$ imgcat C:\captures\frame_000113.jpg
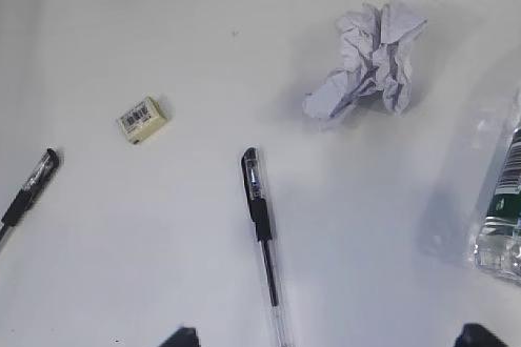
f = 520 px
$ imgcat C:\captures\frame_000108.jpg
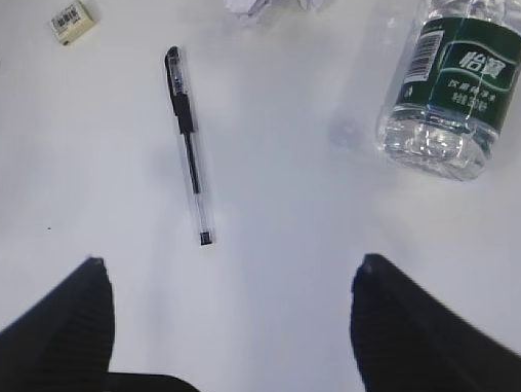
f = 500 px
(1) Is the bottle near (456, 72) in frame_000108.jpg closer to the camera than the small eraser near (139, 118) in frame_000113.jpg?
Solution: Yes.
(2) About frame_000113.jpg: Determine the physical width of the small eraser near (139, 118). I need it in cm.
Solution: 2.3 cm.
